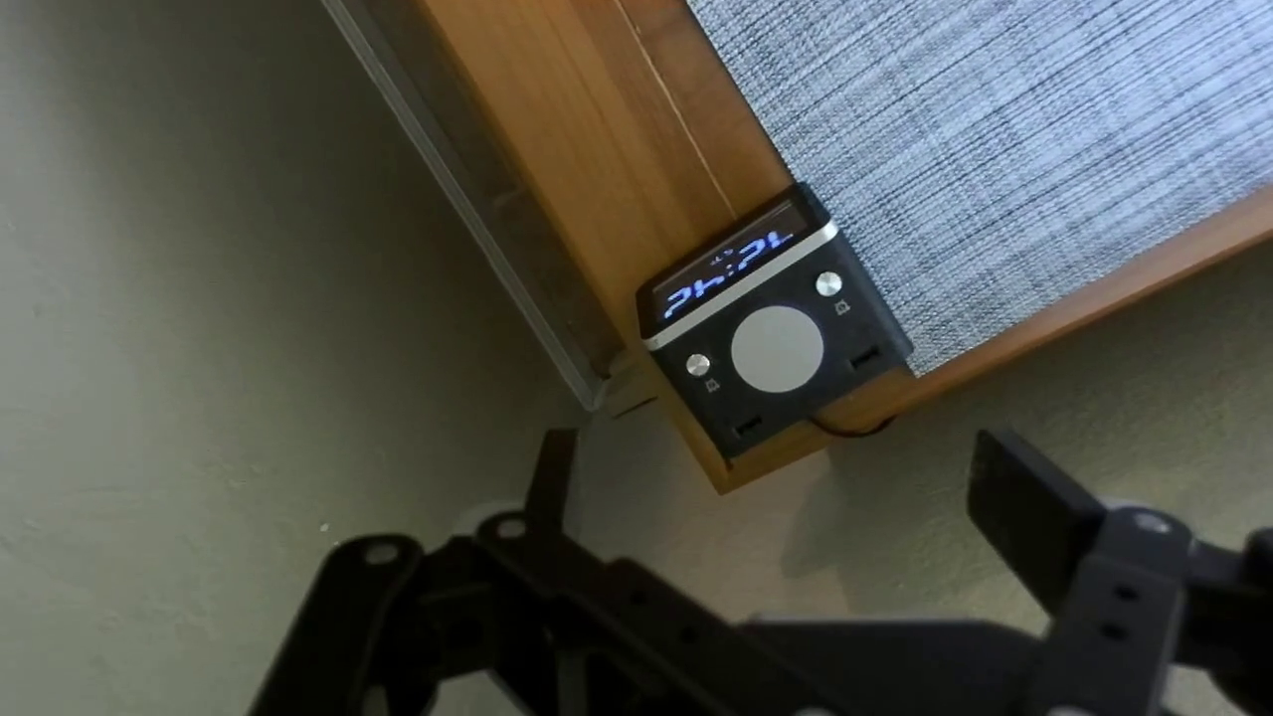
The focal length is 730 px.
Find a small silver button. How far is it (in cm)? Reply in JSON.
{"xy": [828, 284], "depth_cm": 30.4}
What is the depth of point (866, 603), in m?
0.398
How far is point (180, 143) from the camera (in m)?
0.506
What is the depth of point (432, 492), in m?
0.599
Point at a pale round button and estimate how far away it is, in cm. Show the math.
Pixel: (776, 349)
Edges: (731, 349), (823, 349)
Size in the image = 823 - 731 = 92 px
Real size ≈ 3.9 cm
Depth = focal length * real size / size in the image = 730 * 3.9 / 92 = 30.9 cm
